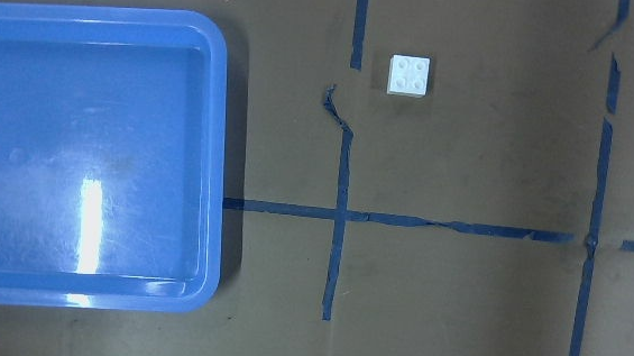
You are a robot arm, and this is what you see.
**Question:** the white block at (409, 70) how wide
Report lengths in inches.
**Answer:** about 1.3 in

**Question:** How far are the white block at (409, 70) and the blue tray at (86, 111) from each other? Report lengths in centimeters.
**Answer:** about 29.5 cm

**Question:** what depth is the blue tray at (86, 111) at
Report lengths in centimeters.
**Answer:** about 48.1 cm

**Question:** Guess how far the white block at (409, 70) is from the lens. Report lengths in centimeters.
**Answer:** about 45.9 cm

